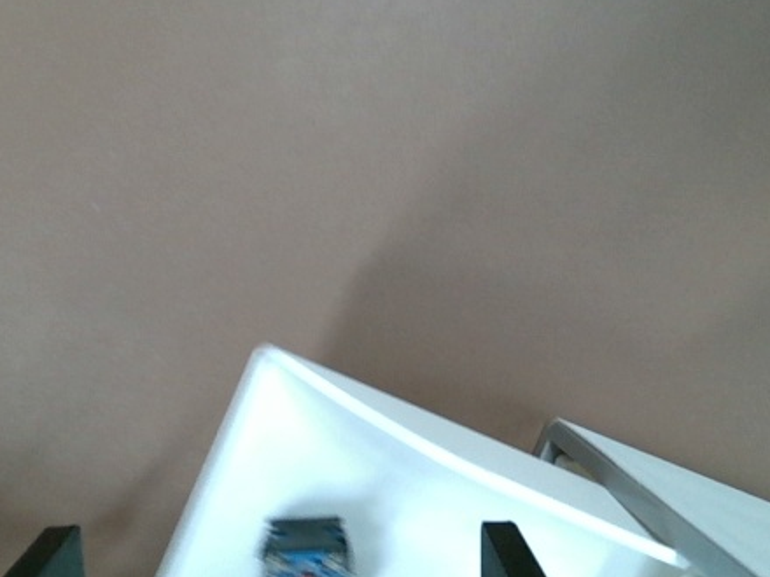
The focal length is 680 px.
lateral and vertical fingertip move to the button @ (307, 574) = right by 4 mm, down by 73 mm
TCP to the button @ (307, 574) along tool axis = 111 mm
